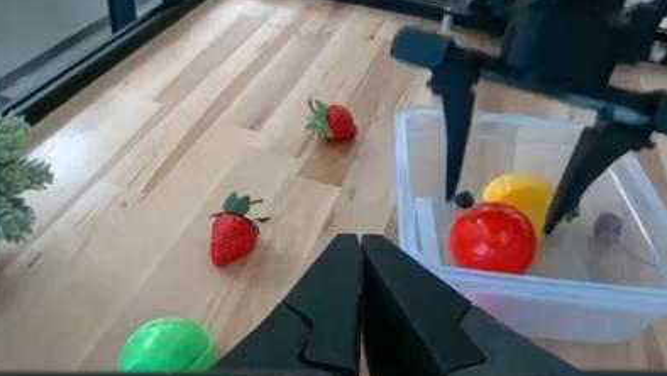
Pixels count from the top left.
Q: If motion from the strawberry at (234, 237)'s position to the red tomato at (493, 237)'s position continued one more equal step, would it end up to the left or right of the red tomato at (493, 237)?
A: right
Q: Going straight to the strawberry at (234, 237) from the red tomato at (493, 237), does the wrist move toward the image's right or left side?
A: left
Q: To keep a napkin apart from the yellow fruit at (523, 190), which side of the photo, right or left, should it be placed on?
A: left
Q: Suppose the picture is rotated 360 degrees. Which side of the gripper would the yellow fruit at (523, 190) then be on, right or left?
A: right
